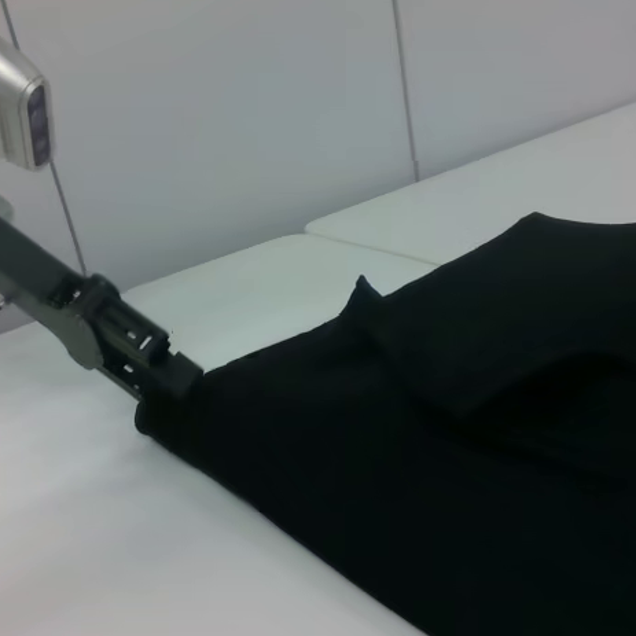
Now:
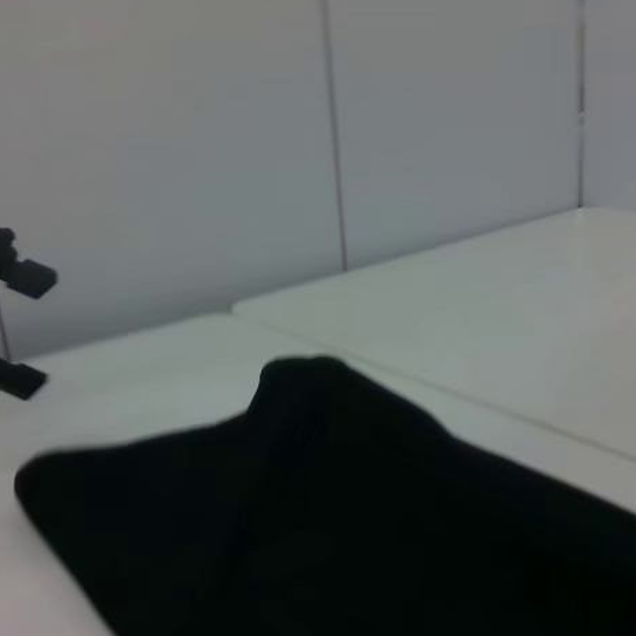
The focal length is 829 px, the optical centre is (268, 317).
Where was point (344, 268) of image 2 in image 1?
[416, 178]
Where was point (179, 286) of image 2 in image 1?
[253, 211]
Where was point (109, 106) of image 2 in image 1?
[169, 34]
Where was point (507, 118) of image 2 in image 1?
[578, 4]
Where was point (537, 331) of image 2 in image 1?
[628, 220]
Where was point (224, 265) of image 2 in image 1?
[296, 186]
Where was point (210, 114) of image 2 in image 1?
[270, 32]
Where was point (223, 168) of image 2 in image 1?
[287, 86]
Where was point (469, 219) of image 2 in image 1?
[544, 115]
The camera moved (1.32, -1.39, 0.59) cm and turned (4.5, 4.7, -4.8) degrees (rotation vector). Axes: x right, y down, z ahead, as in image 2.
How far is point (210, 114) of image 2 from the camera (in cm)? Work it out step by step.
Same point in image 1: (270, 32)
Lens distortion: small
With the camera's turn undone = (270, 32) rotated by (-4.5, -4.7, 4.8) degrees = (223, 101)
Shift in x = 223 − 210 = 13 px
Pixels from centre = 223 − 268 = -45 px
Depth = (focal length × move right − pixels from centre × move ahead) ÷ shift = (829 × 1.32 − (-45) × 0.59) ÷ 13 = (1094.28 − (-26.55)) ÷ 13 = 1120.83 ÷ 13 = 86.2 cm
